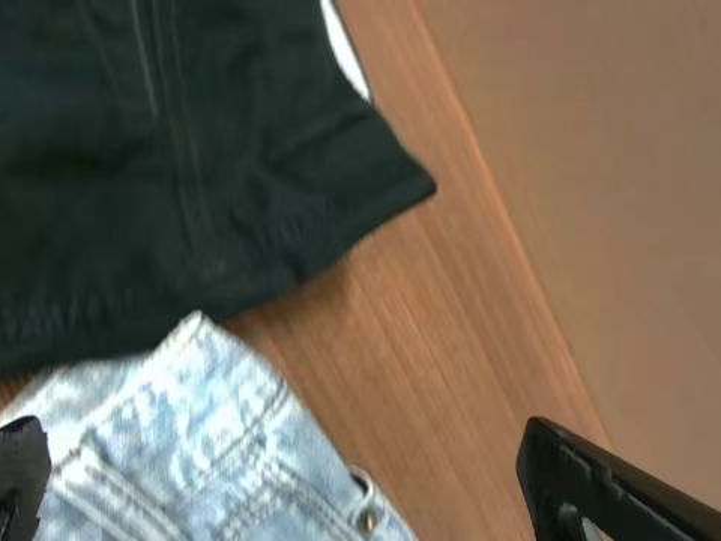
Question: How does the arm need to move the fingertips, in the gripper frame, to reach the jeans at (194, 456) (cm)?
Answer: left: 3.2 centimeters, then down: 6.0 centimeters, then forward: 5.3 centimeters

